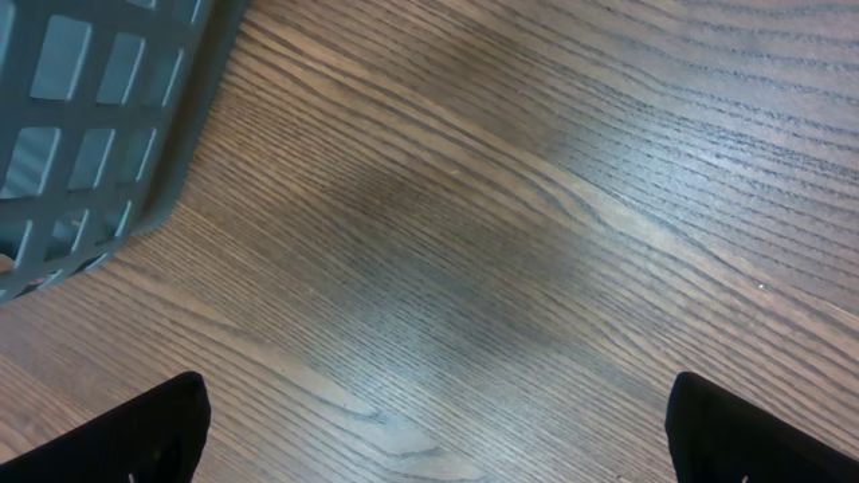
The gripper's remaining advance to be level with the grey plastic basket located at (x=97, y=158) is 10 cm.
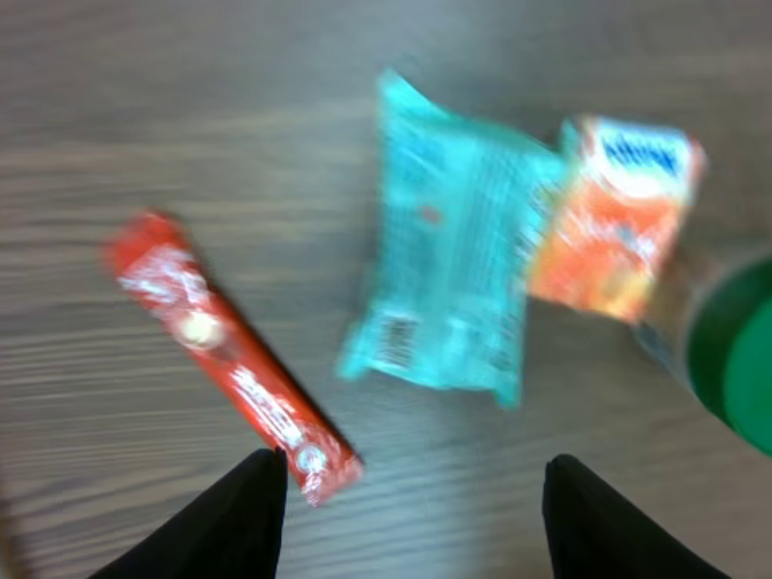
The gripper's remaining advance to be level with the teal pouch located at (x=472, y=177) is 12 cm.
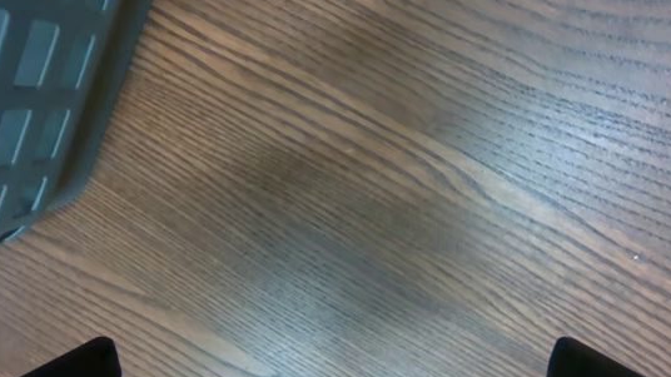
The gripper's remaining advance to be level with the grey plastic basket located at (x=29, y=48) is 10 cm.
